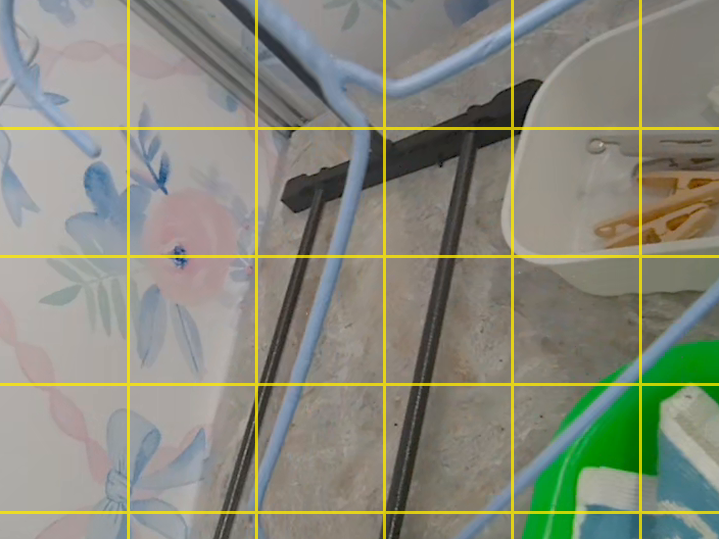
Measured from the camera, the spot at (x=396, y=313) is 23.9 inches away.
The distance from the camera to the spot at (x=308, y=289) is 27.8 inches.
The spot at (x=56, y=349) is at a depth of 24.3 inches.
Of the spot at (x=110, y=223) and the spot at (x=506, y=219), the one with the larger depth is the spot at (x=110, y=223).
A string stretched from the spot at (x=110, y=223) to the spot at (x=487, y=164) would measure 15.0 inches.
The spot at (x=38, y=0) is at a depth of 27.8 inches.
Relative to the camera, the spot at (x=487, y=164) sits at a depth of 24.4 inches.
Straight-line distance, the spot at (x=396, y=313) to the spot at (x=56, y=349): 12.7 inches.
